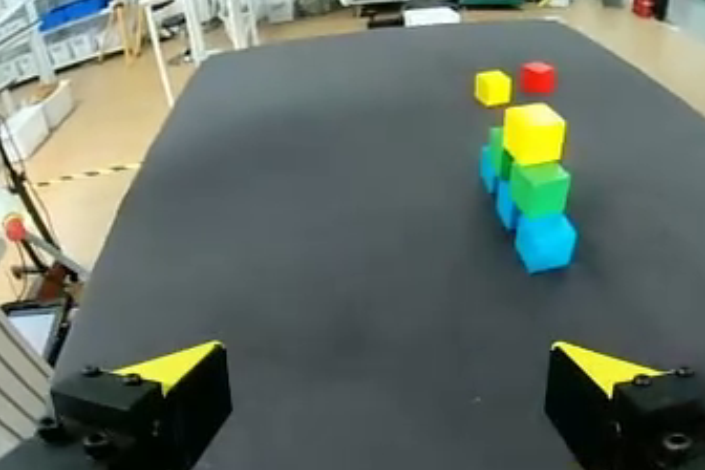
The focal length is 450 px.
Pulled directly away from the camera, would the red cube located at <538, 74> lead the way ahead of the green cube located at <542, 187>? Yes.
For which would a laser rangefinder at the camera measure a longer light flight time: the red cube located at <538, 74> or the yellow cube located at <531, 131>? The red cube.
